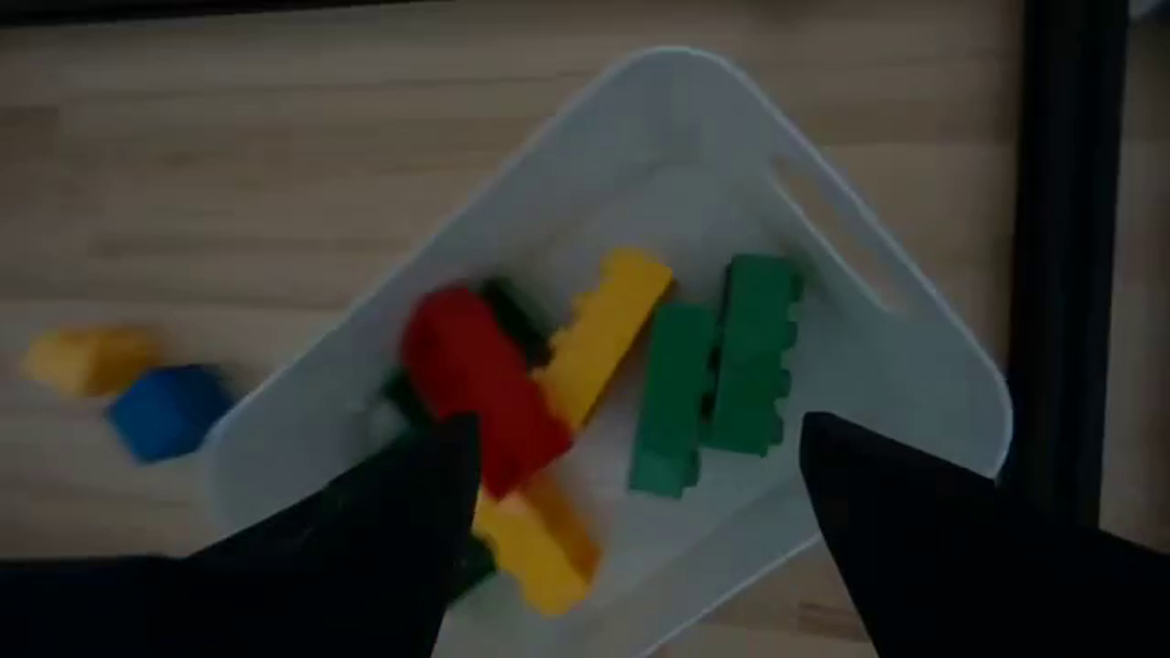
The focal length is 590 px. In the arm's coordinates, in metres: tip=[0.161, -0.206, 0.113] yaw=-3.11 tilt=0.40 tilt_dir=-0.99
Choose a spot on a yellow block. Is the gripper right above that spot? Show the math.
Yellow block: pixel (611, 309)
Going straight down, the gripper lands at: (679, 385)
Offset right in the image ≈ -0.023 m
Offset up in the image ≈ 0.025 m
Image right, in the arm's axes = (cos(yaw), sin(yaw)) = (cos(-3.11), sin(-3.11)) = (-1.000, -0.032)
Image up, in the arm's axes = (-sin(yaw), cos(yaw)) = (0.032, -1.000)
Move = offset right · image right + offset up · image up = -0.023 · (-1.000, -0.032) + 0.025 · (0.032, -1.000) = (0.024, -0.024) m
Goal = tip + move = (0.161, -0.206) + (0.024, -0.024) = (0.185, -0.230) m
Length of the move = √(0.024² + (-0.024)²) = 0.034 m
Lined up (within 0.02 m)? 0.034 ≥ 0.02, so no
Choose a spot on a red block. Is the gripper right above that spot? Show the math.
Red block: pixel (461, 357)
Going straight down, the gripper lands at: (679, 385)
Offset right in the image ≈ -0.068 m
Offset up in the image ≈ 0.009 m
Image right, in the arm's axes = (cos(yaw), sin(yaw)) = (cos(-3.11), sin(-3.11)) = (-1.000, -0.032)
Image up, in the arm's axes = (-sin(yaw), cos(yaw)) = (0.032, -1.000)
Move = offset right · image right + offset up · image up = -0.068 · (-1.000, -0.032) + 0.009 · (0.032, -1.000) = (0.068, -0.007) m
Goal = tip + move = (0.161, -0.206) + (0.068, -0.007) = (0.229, -0.213) m
Length of the move = √(0.068² + (-0.007)²) = 0.068 m
Lined up (within 0.02 m)? 0.068 ≥ 0.02, so no
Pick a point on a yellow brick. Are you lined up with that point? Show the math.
Yellow brick: pixel (86, 362)
Going straight down, the gripper lands at: (679, 385)
Offset right in the image ≈ -0.245 m
Offset up in the image ≈ 0.003 m
Image right, in the arm's axes = (cos(yaw), sin(yaw)) = (cos(-3.11), sin(-3.11)) = (-1.000, -0.032)
Image up, in the arm's axes = (-sin(yaw), cos(yaw)) = (0.032, -1.000)
Move = offset right · image right + offset up · image up = -0.245 · (-1.000, -0.032) + 0.003 · (0.032, -1.000) = (0.245, 0.005) m
Goal = tip + move = (0.161, -0.206) + (0.245, 0.005) = (0.406, -0.201) m
Length of the move = √(0.245² + 0.005²) = 0.245 m
Lined up (within 0.02 m)? 0.245 ≥ 0.02, so no
